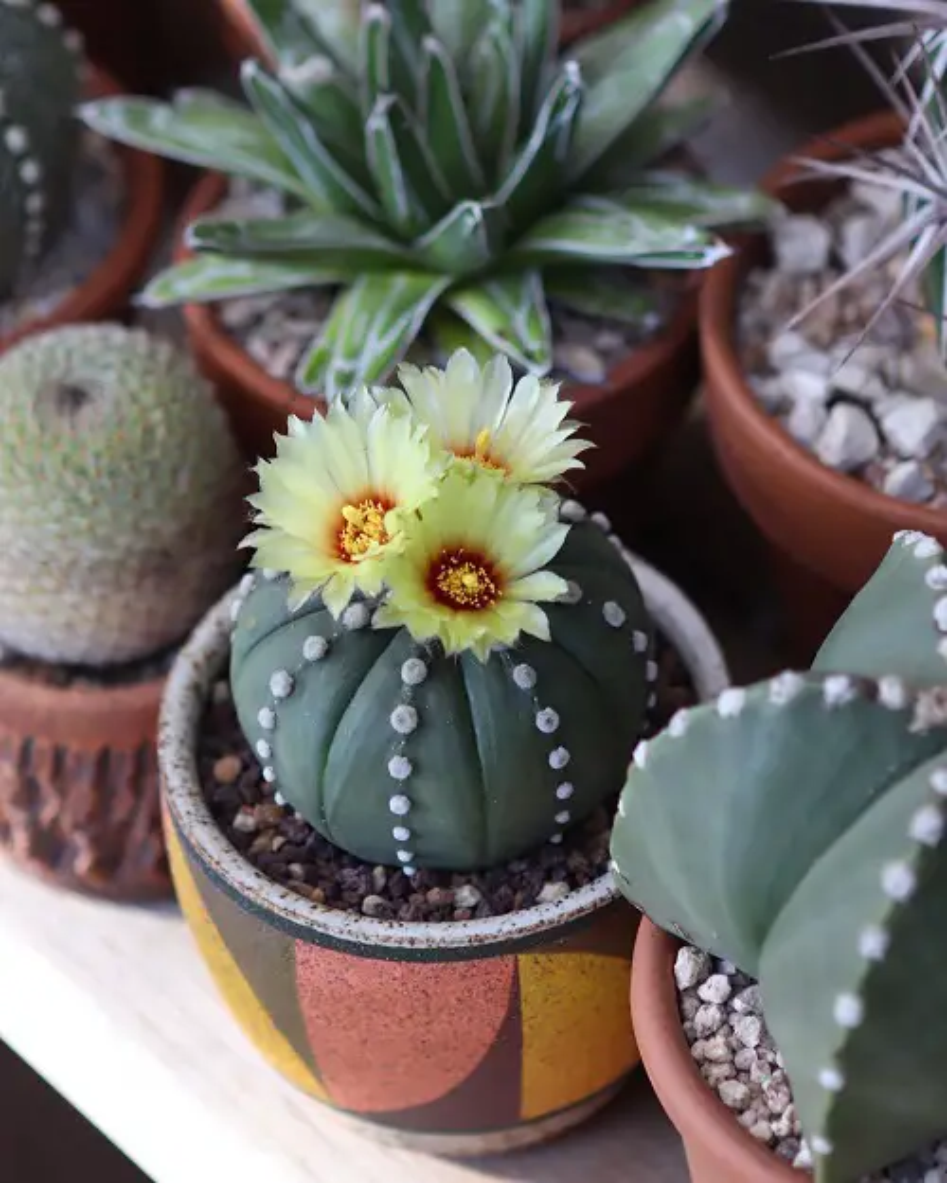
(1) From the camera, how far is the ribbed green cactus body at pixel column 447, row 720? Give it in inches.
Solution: 18.6in.
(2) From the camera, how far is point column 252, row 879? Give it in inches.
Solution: 19.8in.
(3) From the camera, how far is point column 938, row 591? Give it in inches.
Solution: 17.4in.
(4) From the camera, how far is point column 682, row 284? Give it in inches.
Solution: 24.7in.
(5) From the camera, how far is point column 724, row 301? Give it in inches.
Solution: 23.5in.
